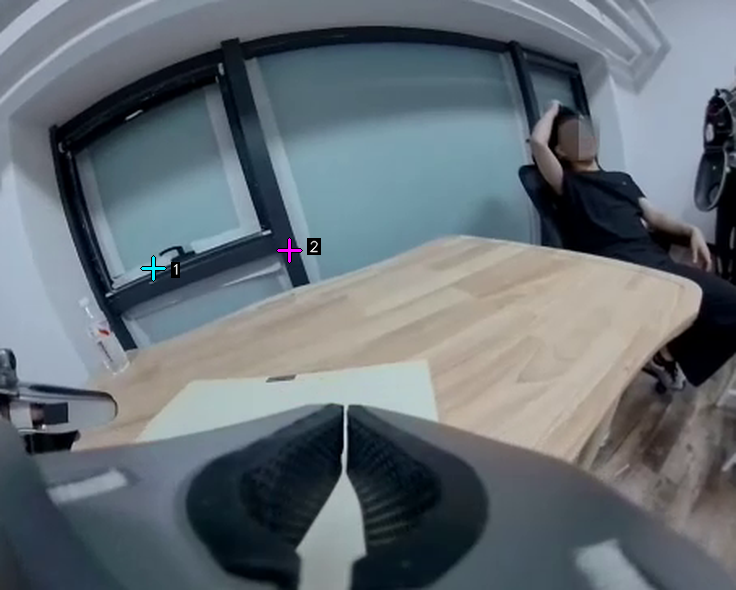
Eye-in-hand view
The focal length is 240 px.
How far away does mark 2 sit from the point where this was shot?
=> 0.979 m
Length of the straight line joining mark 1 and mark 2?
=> 0.660 m
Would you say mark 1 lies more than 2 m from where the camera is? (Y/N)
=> N
